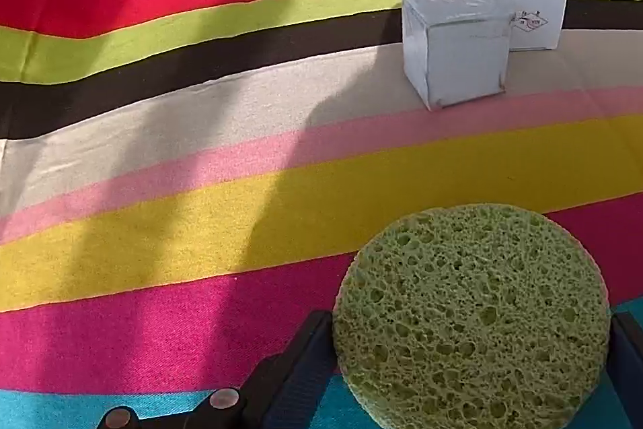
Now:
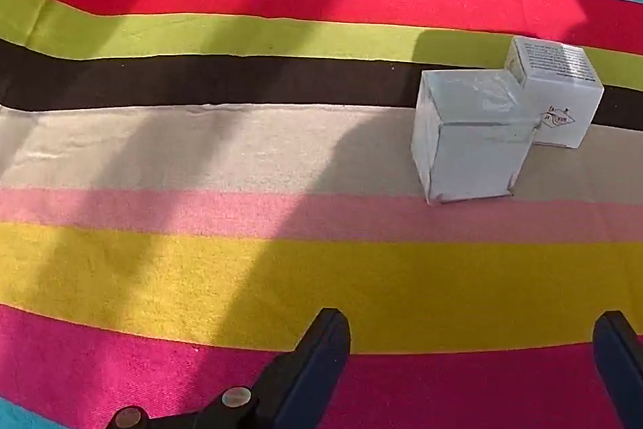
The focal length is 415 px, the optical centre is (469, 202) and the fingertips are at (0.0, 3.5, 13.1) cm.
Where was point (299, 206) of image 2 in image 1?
[312, 137]
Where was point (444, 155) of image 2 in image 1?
[436, 56]
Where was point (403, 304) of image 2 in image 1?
[424, 195]
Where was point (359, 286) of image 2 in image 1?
[380, 186]
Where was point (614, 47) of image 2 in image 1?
out of view
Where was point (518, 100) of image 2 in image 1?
out of view
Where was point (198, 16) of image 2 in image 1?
[181, 15]
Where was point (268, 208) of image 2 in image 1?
[284, 145]
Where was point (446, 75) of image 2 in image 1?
out of view
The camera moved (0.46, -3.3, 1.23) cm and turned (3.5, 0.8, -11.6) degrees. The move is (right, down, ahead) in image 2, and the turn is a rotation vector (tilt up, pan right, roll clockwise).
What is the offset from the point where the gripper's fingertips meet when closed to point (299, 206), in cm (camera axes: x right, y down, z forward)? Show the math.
Match in image 1: (312, 137)
Lens distortion: too large to triangulate
Depth: about 15.8 cm
Right of the camera: about -6.9 cm
Down from the camera: about 0.2 cm
From the fingertips = (right, down, depth) - fingertips = (-6.9, 0.2, 15.8) - (0.0, 3.5, 13.1) = (-6.9, -3.3, 2.7) cm
Between the fingers? no
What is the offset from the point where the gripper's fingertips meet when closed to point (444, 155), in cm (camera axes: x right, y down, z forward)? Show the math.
Match in image 1: (436, 56)
Lens distortion: too large to triangulate
Depth: about 15.1 cm
Right of the camera = (x - centre x) * depth / focal length = (444 - 469) * 15.1 / 415 = -0.9 cm
Down from the camera = (y - centre y) * depth / focal length = (155 - 202) * 15.1 / 415 = -1.7 cm
From the fingertips = (right, down, depth) - fingertips = (-0.9, -1.7, 15.1) - (0.0, 3.5, 13.1) = (-0.9, -5.2, 2.0) cm
Between the fingers? no
